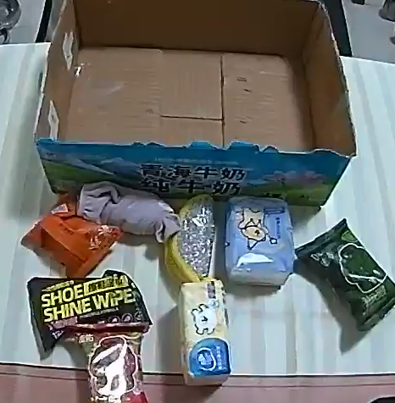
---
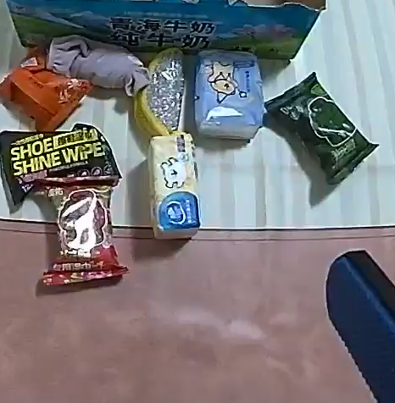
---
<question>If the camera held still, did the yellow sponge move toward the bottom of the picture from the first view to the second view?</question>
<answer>no</answer>
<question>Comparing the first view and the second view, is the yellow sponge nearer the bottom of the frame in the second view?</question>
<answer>no</answer>
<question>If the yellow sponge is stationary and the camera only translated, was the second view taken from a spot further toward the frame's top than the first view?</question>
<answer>no</answer>
